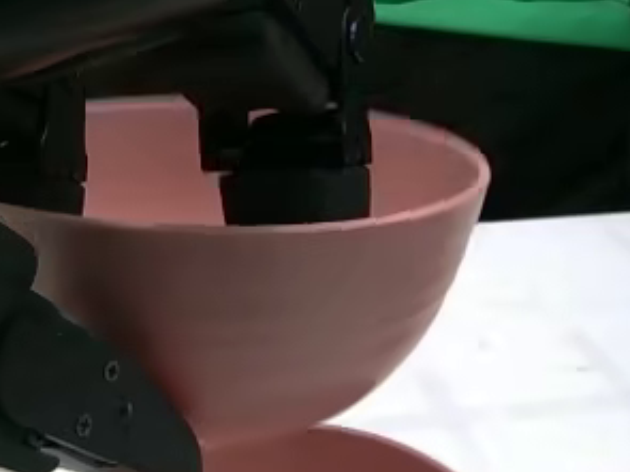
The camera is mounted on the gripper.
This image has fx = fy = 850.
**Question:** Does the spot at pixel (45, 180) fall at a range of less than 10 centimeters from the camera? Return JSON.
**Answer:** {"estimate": false}

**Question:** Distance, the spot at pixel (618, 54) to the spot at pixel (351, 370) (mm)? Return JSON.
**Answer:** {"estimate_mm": 882}

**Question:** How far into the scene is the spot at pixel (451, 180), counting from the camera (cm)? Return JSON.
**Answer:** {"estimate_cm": 18.5}

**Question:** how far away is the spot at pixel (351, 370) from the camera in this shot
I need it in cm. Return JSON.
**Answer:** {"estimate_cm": 14.5}

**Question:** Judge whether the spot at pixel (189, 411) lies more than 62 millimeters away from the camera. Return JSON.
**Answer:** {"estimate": true}

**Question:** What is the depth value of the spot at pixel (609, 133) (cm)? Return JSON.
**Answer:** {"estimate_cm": 96.8}

